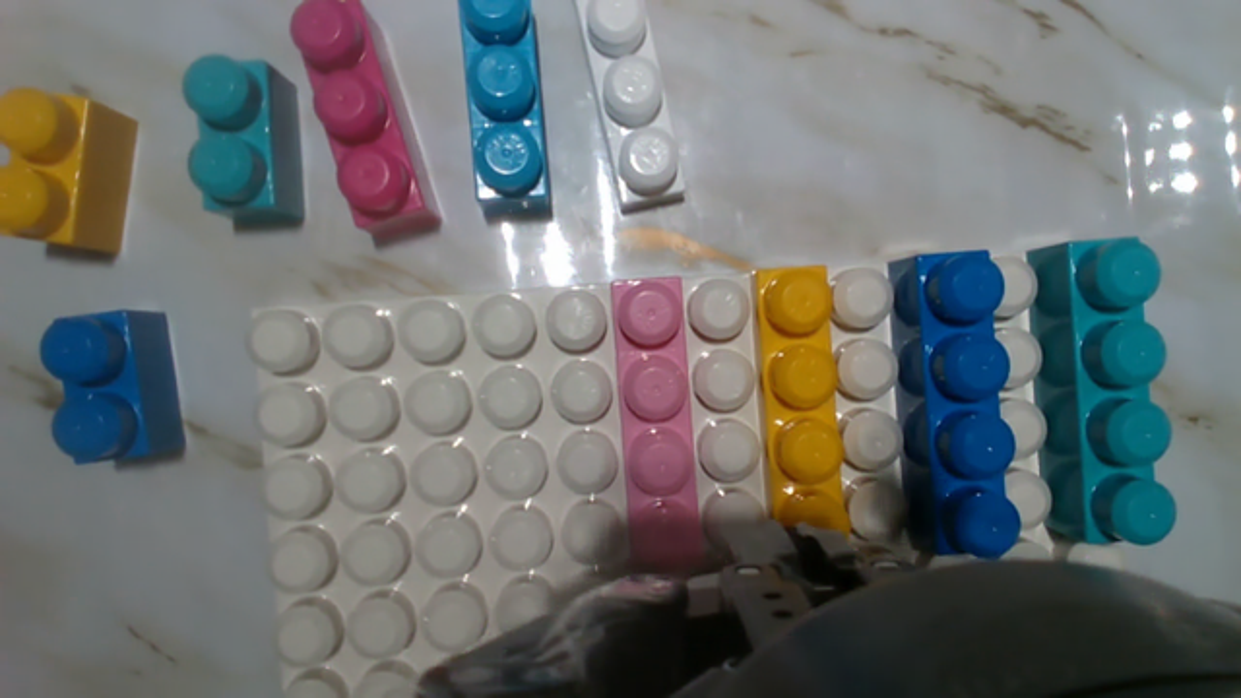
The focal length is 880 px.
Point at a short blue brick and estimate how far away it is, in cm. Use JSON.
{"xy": [105, 349], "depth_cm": 36.1}
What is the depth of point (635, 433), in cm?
39.0
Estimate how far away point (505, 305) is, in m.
0.383
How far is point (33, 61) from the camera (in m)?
0.408
